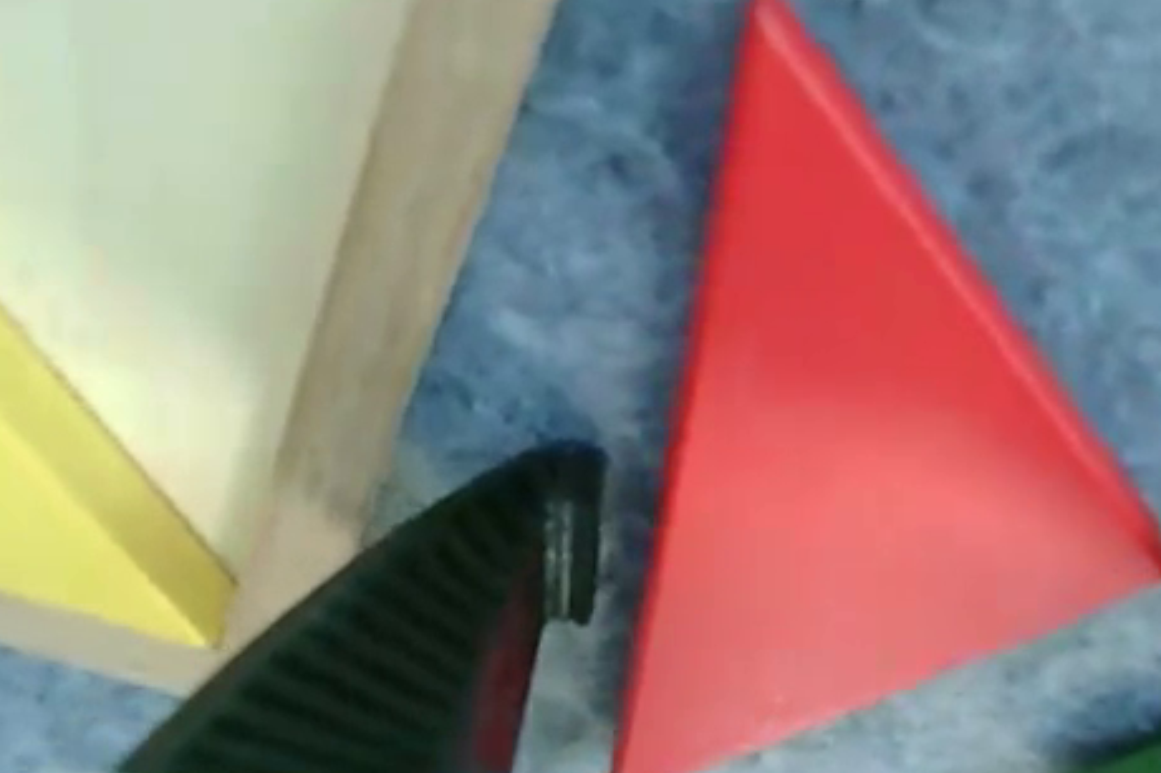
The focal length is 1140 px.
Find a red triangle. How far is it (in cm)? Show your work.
Location: (894, 503)
Edges: (685, 391), (1119, 468)
Apparent size = sqrt((1119 - 685)**2 + (468 - 391)**2) = 441 px
Real size ~ 4.0 cm
Depth = focal length * real size / apparent size = 1140 * 4.0 / 441 = 10.3 cm
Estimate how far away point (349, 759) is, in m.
0.080
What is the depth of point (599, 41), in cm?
9.1
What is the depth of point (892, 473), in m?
0.102
